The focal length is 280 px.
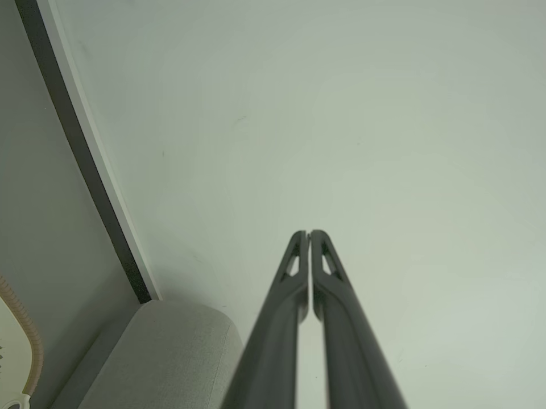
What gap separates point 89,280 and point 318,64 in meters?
0.656

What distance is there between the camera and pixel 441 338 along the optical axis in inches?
31.17

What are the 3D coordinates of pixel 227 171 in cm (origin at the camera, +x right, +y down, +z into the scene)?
(-9.6, -6.9, 60.3)

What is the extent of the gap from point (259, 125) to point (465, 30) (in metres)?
0.373

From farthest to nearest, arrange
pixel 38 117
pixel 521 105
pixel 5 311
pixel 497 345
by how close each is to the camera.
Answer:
pixel 497 345, pixel 38 117, pixel 521 105, pixel 5 311

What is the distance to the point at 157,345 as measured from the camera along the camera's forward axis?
1.886ft

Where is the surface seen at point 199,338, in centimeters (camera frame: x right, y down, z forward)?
(-15.0, 27.5, 59.8)

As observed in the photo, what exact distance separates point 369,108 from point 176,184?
1.422 ft

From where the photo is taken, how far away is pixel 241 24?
44.7 cm

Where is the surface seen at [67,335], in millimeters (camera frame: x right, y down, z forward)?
(-412, 264, 596)

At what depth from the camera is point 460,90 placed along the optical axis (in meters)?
0.441

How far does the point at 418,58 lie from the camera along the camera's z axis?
1.414ft

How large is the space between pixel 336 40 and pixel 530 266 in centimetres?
67.0

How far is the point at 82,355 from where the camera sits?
2.052 ft

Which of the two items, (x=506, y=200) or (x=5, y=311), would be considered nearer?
(x=5, y=311)

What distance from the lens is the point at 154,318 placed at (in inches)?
24.59

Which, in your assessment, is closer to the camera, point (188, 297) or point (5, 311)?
point (5, 311)

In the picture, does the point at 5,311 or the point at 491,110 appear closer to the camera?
the point at 5,311

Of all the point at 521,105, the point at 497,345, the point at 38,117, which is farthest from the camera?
the point at 497,345

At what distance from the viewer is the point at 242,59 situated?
47.7 cm

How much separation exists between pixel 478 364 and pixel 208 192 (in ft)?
3.159

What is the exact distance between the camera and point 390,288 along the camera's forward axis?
723mm

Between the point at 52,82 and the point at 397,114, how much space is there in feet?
2.064
